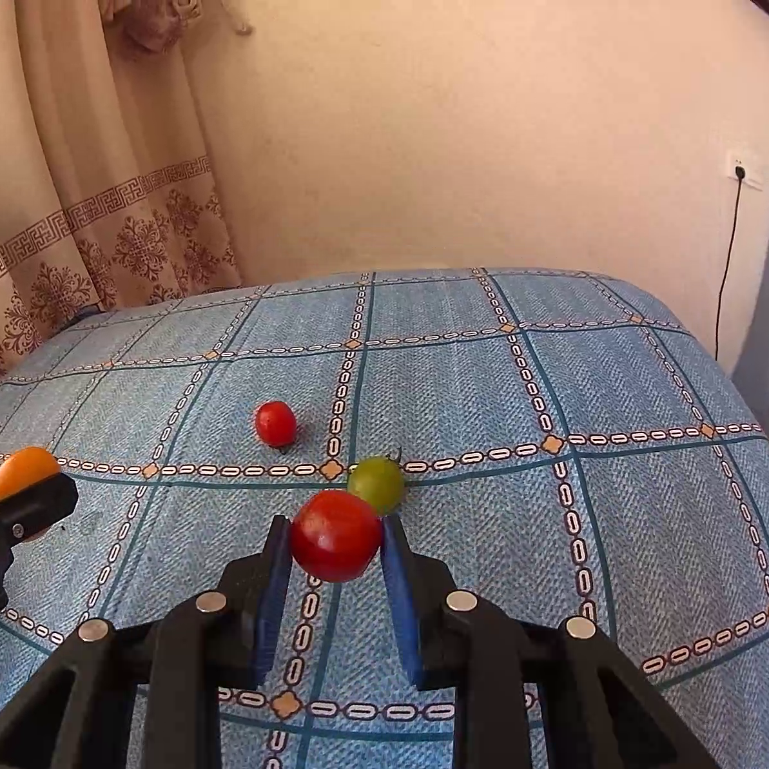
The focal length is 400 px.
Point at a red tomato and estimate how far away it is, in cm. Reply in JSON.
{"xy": [338, 534], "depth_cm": 10.9}
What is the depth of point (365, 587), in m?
0.170
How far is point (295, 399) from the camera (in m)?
0.270
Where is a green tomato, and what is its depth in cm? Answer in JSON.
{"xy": [377, 481], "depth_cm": 18.7}
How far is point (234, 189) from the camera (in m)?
0.898
